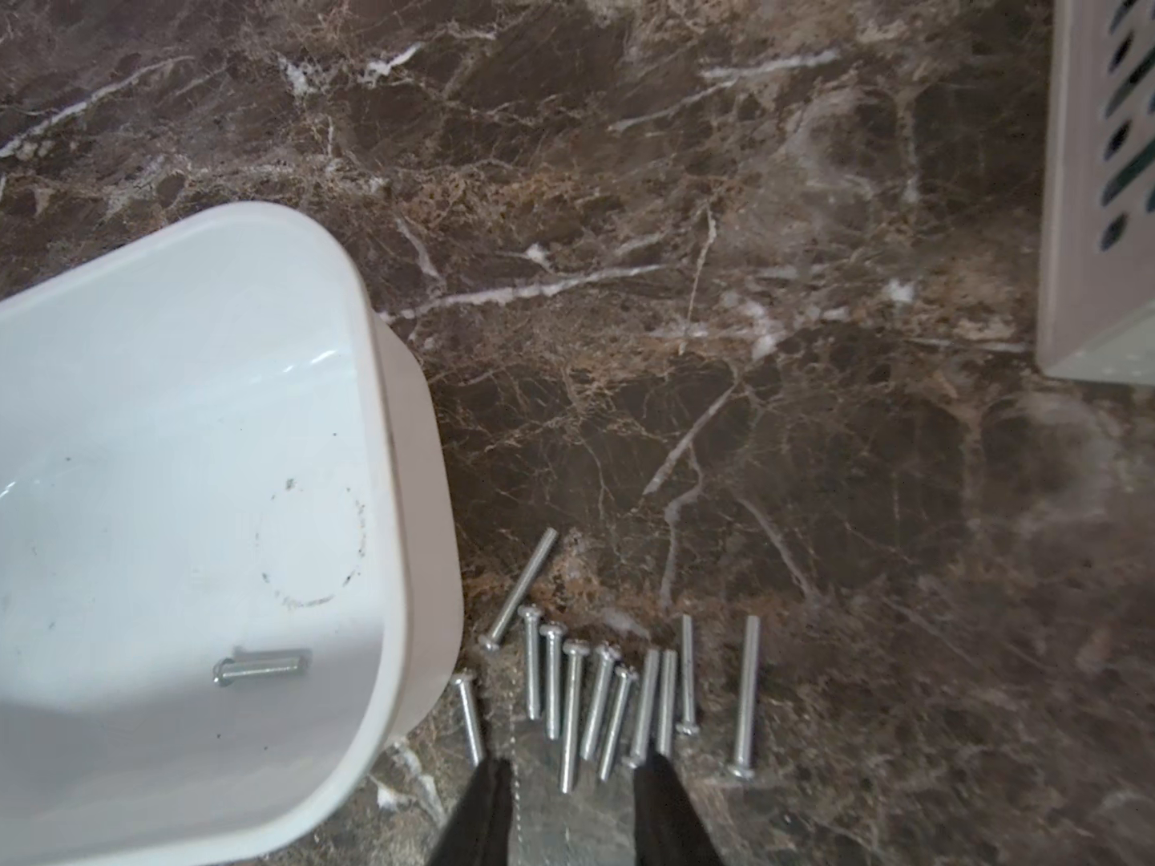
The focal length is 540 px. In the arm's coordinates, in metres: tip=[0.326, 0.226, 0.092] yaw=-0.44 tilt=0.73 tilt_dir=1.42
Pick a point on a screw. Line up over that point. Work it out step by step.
Screw: pixel (491, 636)
Spot straight below the gripper: (627, 718)
Gap right in the image: about -0.044 m
Gap up in the image: about 0.023 m
Image right, in the arm's axes = (cos(yaw), sin(yaw)) = (cos(-0.44), sin(-0.44)) = (0.905, -0.426)
Image up, in the arm's axes = (-sin(yaw), cos(yaw)) = (0.426, 0.905)
Move = gap right * image right + gap up * image up = -0.044 * (0.905, -0.426) + 0.023 * (0.426, 0.905) = (-0.030, 0.040) m
Goal = tip + move = (0.326, 0.226) + (-0.030, 0.040) = (0.296, 0.266) m
Distance to move = sqrt((-0.030)^2 + 0.040^2) = 0.050 m
Lined up to begin with (within 0.02 m)? 0.050 >= 0.02, so no
